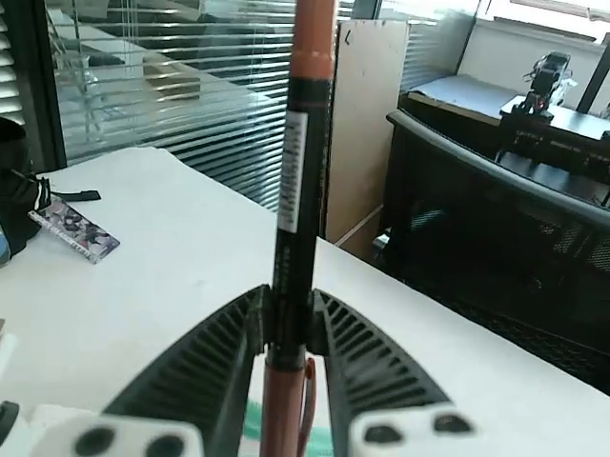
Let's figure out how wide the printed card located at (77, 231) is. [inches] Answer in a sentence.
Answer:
A grasp on the printed card located at (77, 231) requires a jaw opening of about 1.5 inches.
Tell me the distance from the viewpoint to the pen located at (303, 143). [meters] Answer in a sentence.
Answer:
The estimated depth of the pen located at (303, 143) from the camera is 0.118 meters.
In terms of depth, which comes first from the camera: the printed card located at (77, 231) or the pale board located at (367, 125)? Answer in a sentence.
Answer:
Weighing the printed card located at (77, 231) against the pale board located at (367, 125) for camera distance, the nearer is the printed card.
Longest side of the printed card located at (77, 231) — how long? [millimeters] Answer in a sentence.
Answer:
A ruler laid along the printed card located at (77, 231) would read about 97 millimeters.
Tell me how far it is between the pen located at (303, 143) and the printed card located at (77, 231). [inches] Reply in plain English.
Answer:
Straight-line distance, the pen located at (303, 143) to the printed card located at (77, 231): 20.6 inches.
